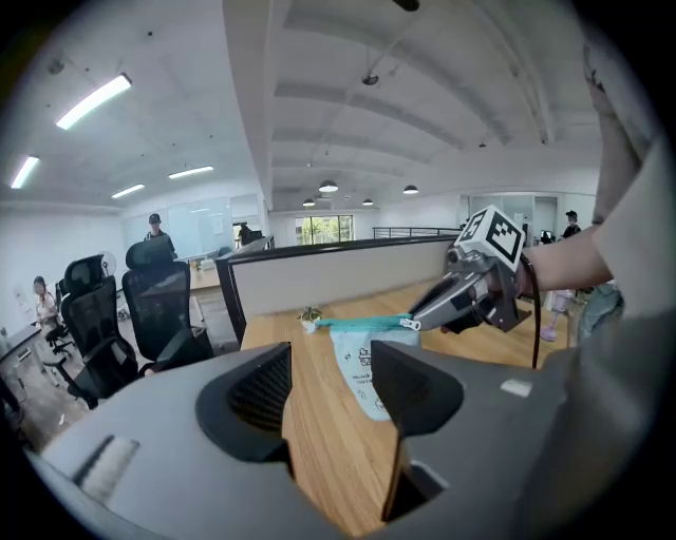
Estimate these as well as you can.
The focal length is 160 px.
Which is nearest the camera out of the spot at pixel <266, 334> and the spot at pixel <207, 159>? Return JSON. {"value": "spot at pixel <266, 334>"}
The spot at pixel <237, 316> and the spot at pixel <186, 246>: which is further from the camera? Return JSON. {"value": "spot at pixel <186, 246>"}
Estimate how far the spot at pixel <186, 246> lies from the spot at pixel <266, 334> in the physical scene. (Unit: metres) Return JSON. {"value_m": 5.47}
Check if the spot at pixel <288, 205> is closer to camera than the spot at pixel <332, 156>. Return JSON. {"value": false}
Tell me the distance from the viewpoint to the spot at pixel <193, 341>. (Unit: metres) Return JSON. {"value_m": 0.67}
